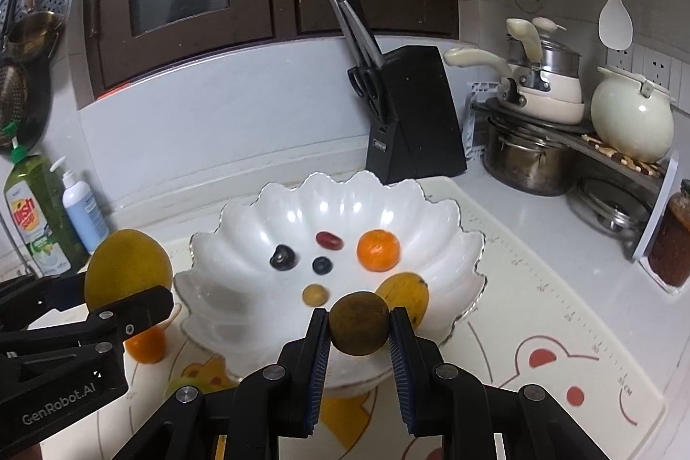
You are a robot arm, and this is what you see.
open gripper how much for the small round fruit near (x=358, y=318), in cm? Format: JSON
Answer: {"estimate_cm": 2.3}
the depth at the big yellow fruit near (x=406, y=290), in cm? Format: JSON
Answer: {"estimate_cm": 24.0}
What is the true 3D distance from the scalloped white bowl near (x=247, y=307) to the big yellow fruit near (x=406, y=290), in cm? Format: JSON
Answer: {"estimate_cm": 15.7}
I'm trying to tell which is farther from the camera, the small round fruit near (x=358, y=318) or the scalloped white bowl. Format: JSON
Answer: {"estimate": "scalloped white bowl"}
